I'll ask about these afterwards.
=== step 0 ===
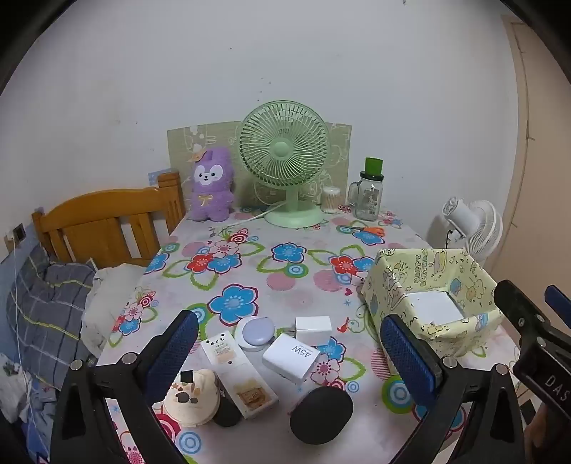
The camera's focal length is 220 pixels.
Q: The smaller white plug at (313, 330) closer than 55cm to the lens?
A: Yep
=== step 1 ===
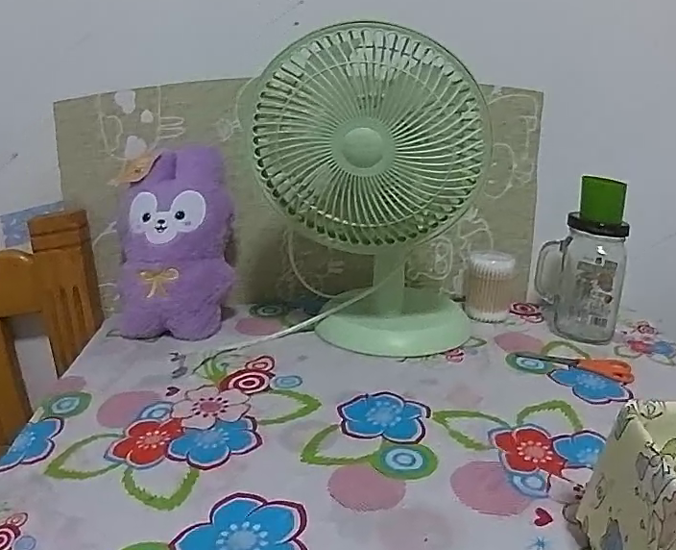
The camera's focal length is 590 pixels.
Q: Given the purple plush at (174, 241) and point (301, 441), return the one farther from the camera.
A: The purple plush at (174, 241)
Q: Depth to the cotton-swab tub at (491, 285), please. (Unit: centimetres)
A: 68.2cm
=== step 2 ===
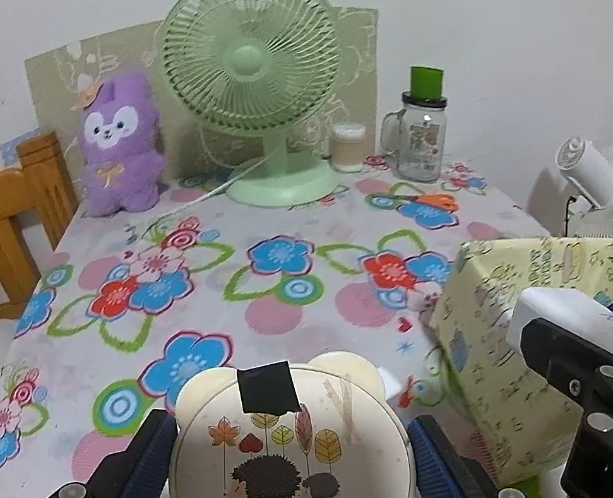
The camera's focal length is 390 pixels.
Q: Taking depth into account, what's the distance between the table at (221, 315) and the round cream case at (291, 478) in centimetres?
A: 27.4cm
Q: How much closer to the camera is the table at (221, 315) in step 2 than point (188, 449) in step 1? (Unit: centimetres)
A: 6.8cm
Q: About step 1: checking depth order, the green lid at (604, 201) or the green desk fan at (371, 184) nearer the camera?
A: The green desk fan
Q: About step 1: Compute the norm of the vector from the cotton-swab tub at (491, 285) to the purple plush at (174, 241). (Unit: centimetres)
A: 36.0cm
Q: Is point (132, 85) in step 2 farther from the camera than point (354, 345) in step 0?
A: Yep
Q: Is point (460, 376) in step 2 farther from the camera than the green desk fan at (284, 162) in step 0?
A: Nope
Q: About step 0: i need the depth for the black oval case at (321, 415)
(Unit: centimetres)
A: 17.6cm
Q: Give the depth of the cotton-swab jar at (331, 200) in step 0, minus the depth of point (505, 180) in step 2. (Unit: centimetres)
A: -15.7cm
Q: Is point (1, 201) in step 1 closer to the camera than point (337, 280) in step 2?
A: Nope
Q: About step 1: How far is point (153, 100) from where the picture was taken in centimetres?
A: 67.6cm
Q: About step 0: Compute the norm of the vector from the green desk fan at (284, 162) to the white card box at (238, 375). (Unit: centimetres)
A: 41.6cm
